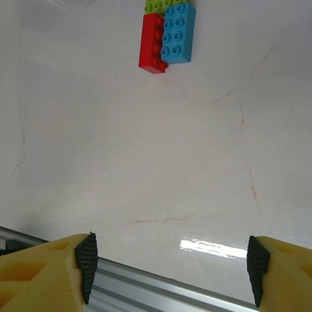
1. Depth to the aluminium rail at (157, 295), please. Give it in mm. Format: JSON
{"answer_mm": 336}
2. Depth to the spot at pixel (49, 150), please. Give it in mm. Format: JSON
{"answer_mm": 488}
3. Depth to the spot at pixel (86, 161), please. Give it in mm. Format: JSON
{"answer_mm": 423}
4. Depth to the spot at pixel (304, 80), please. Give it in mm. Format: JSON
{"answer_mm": 232}
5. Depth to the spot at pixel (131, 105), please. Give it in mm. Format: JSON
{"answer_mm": 363}
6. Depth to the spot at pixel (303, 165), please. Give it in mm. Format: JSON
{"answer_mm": 233}
